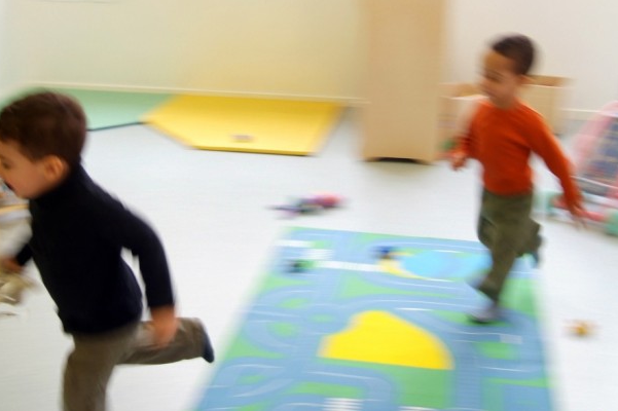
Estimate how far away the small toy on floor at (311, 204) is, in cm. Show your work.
Edge pixels: (273, 209), (342, 199)
True size ≈ 28.5 cm
Apparent size = √((342 − 273)² + (209 − 199)²) = 70 px
Focal length ≈ 820 px
Depth = focal length × true size / apparent size = 820 × 28.5 / 70 = 333.9 cm
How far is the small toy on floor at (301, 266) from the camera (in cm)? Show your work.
Edge pixels: (286, 265), (313, 265)
True size ≈ 9.3 cm
Apparent size = 313 − 286 = 27 px
Depth = focal length × true size / apparent size = 820 × 9.3 / 27 = 282.4 cm
